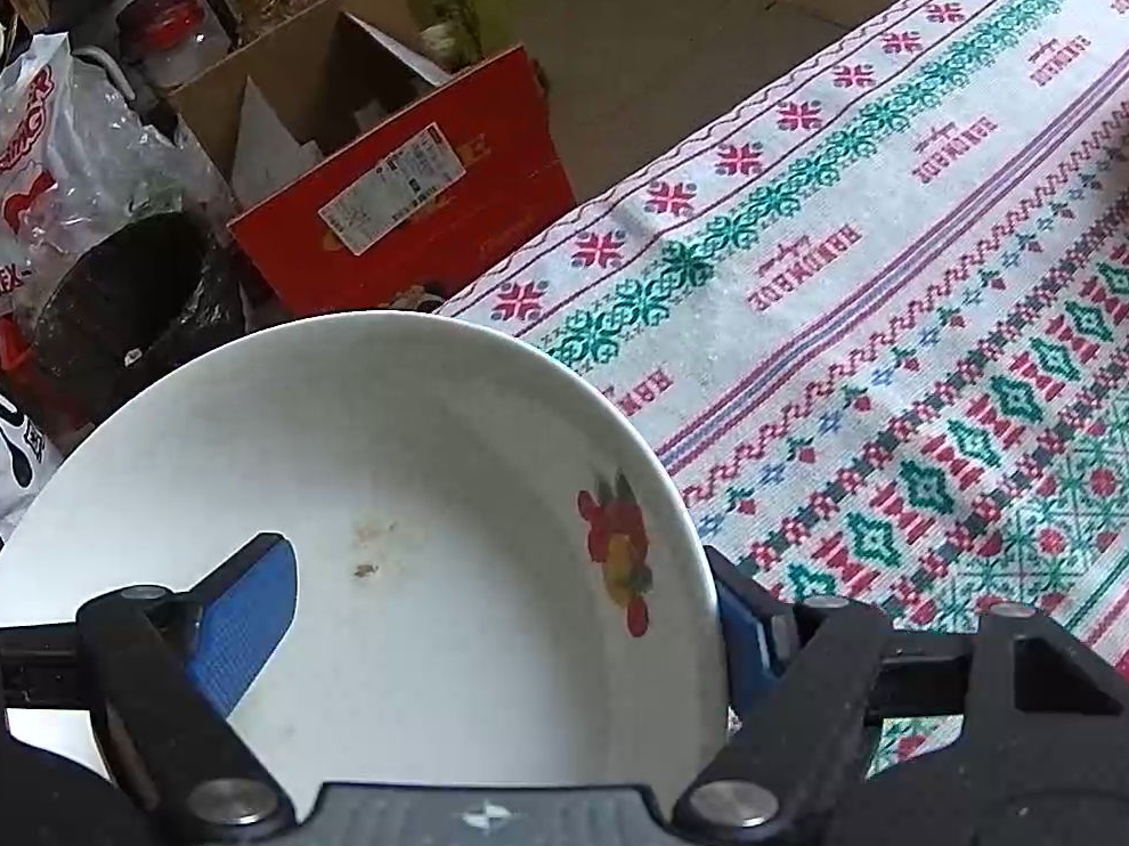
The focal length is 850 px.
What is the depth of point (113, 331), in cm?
93.4
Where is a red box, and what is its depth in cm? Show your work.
Position in the image: (409, 206)
Edge pixels: (235, 237), (529, 62)
Apparent size = sqrt((529 - 235)^2 + (237 - 62)^2) = 342 px
Actual size: about 29.9 cm
Distance = focal length * actual size / apparent size = 850 * 29.9 / 342 = 74.3 cm
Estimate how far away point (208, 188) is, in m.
0.977
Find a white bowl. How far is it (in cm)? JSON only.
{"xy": [441, 474], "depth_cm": 16.4}
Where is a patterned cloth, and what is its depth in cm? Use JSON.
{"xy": [942, 331], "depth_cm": 19.6}
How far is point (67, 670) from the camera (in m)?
0.089
